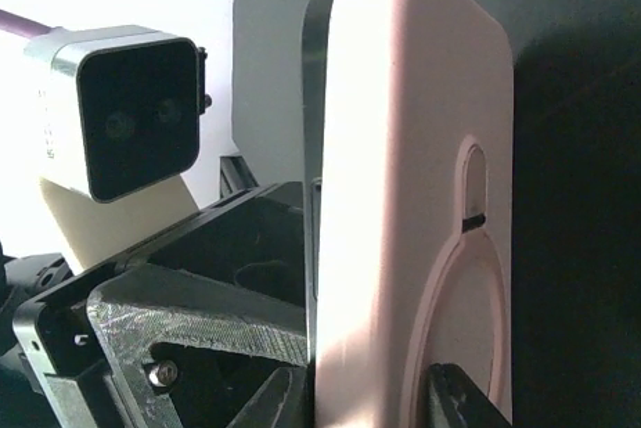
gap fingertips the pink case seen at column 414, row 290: 0.025m
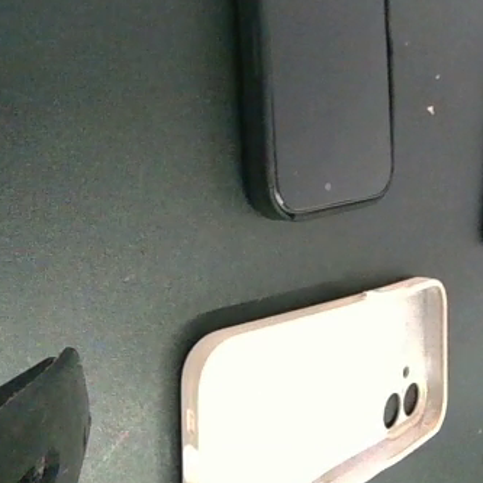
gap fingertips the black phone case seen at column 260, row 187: 0.097m
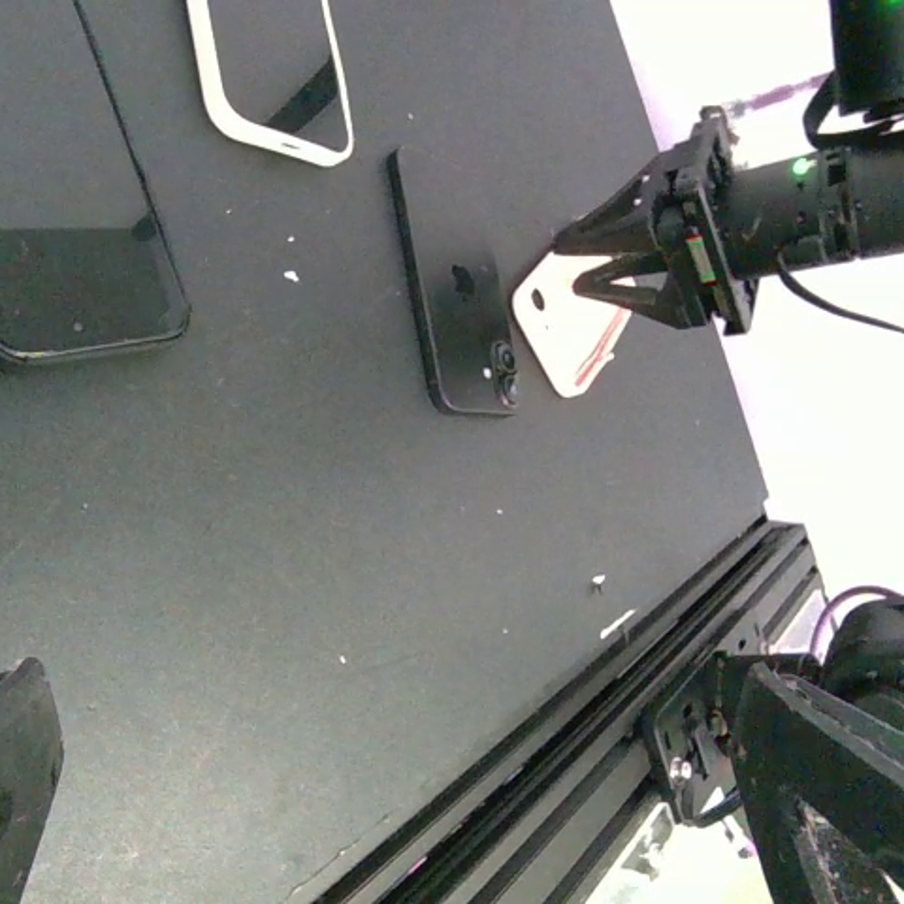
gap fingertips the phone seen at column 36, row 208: 0.208m
